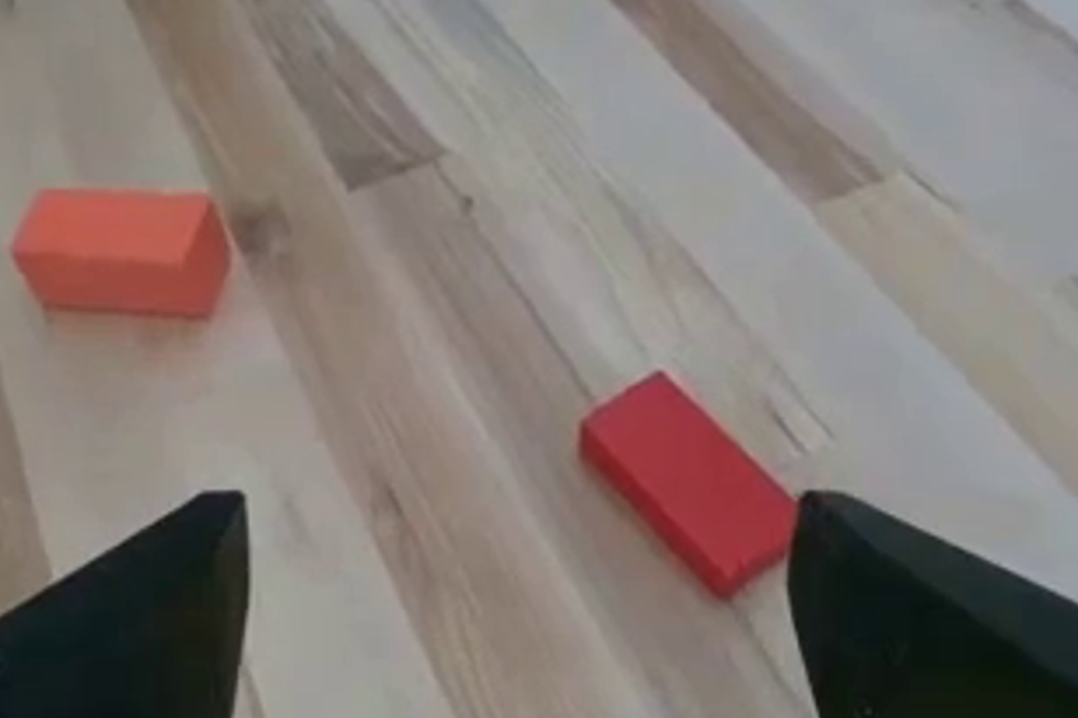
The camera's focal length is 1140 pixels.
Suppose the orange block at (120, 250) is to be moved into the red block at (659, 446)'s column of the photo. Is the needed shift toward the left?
no
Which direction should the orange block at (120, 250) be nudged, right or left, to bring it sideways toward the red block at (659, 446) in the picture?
right
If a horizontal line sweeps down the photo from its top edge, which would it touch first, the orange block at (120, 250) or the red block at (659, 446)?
the orange block
